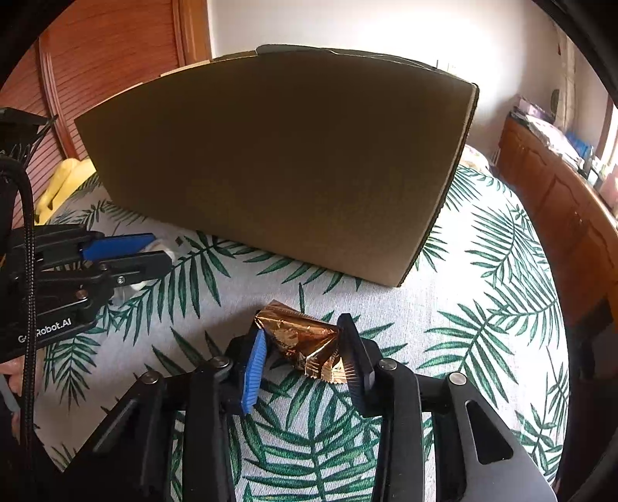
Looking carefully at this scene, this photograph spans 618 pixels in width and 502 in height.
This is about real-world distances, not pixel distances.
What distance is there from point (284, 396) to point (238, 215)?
0.342 feet

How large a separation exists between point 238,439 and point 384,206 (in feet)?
0.42

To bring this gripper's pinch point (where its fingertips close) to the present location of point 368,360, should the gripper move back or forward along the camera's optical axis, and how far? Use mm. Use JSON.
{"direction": "back", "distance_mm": 50}

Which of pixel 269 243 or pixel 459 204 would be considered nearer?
pixel 269 243

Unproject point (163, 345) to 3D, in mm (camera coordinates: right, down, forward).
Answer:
(-82, 53, 117)

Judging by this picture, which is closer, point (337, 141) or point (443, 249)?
point (337, 141)

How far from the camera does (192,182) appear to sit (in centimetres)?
13.0

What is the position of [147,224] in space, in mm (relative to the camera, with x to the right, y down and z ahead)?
(-143, -29, 185)

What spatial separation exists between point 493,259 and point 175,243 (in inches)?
10.22

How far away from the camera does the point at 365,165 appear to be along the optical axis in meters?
0.09

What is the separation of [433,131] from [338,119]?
1.35 inches

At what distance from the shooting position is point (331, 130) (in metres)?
0.08

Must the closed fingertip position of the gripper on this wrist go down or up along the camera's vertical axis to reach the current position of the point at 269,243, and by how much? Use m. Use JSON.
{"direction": "up", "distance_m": 0.045}

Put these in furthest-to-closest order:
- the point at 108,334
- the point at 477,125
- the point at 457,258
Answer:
the point at 477,125 → the point at 457,258 → the point at 108,334

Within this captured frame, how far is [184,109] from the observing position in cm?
8.8

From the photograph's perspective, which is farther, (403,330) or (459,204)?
(459,204)

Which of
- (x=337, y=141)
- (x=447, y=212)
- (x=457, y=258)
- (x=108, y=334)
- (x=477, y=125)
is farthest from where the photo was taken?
(x=477, y=125)

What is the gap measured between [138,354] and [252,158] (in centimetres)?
13.0

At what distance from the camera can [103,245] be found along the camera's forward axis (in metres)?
0.12

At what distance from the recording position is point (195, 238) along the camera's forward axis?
0.17 metres

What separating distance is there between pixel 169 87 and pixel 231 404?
5.32 inches

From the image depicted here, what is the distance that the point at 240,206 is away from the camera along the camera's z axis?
13.2 centimetres

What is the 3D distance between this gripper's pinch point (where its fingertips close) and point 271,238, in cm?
5.4

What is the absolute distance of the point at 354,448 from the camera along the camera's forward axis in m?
0.08

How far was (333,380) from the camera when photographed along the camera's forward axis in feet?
0.32

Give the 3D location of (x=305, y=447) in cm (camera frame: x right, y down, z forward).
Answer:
(0.2, 8.9, 8.5)

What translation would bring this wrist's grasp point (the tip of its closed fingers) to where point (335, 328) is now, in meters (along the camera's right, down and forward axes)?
(0.014, -0.003, -0.023)
